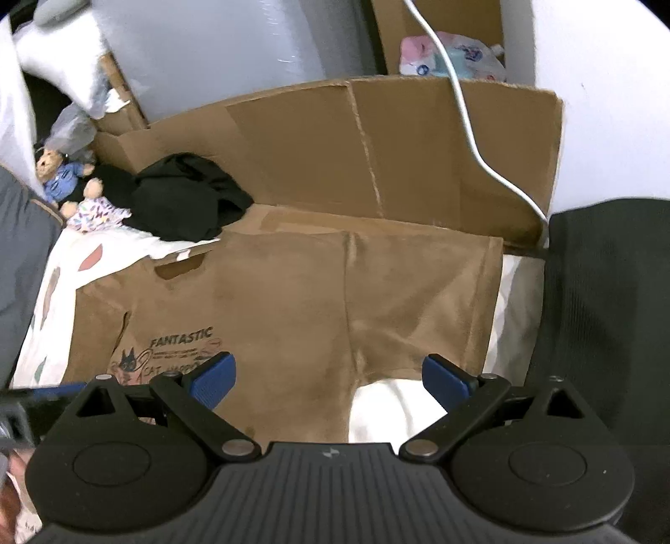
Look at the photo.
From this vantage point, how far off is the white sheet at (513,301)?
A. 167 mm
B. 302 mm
B. 302 mm

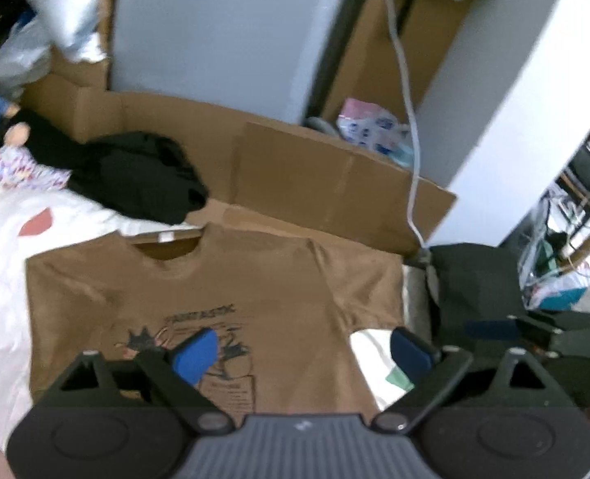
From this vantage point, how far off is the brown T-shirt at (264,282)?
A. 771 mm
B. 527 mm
B. 527 mm

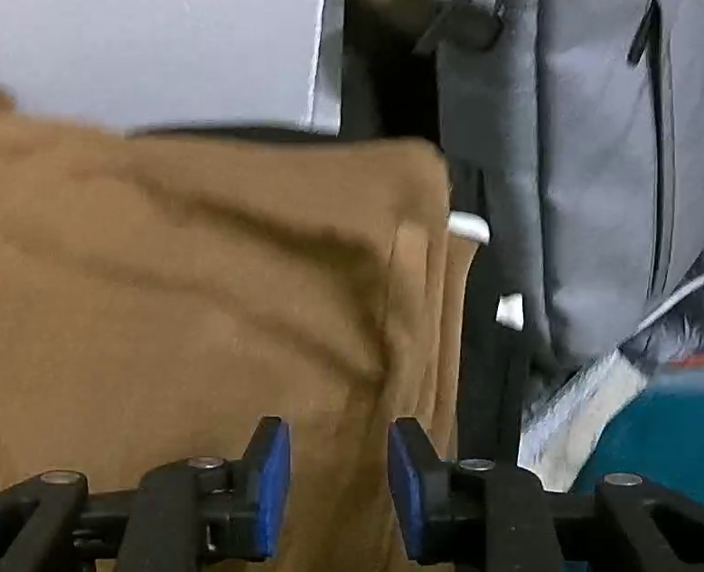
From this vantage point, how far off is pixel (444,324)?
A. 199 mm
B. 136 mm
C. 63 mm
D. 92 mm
A. 199 mm

